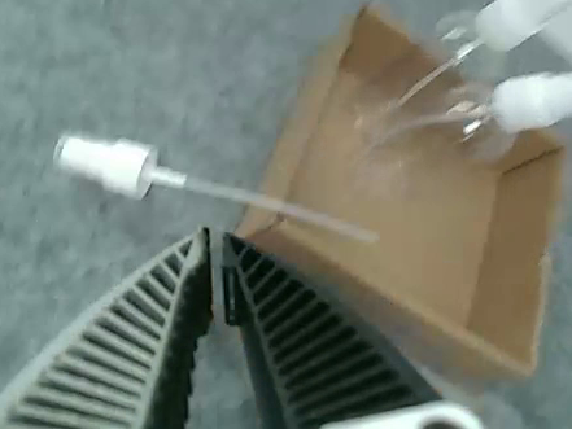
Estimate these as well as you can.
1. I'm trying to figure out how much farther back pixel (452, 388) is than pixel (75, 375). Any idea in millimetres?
237
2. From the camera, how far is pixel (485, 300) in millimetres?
357
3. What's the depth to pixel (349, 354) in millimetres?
96
